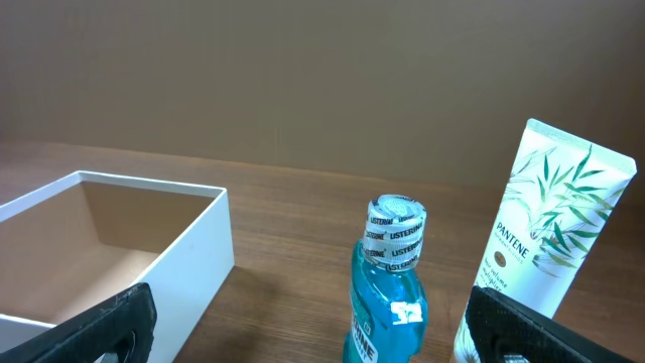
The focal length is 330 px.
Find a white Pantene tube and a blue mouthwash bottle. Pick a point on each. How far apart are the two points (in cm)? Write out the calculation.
White Pantene tube: at (569, 179), depth ~ 17.5 cm
Blue mouthwash bottle: at (384, 339), depth ~ 17.7 cm
Offset in the image plane ~ 13.2 cm
Depth offset = 17.7 - 17.5 = 0.2 cm
Distance = sqrt(offset in the image plane**2 + depth offset**2) = sqrt(13.2**2 + 0.2**2) = 13.2 cm
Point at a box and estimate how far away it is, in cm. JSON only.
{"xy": [104, 232], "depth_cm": 39.6}
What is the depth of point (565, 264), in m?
0.18
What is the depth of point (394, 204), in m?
0.18
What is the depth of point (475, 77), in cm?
51.9
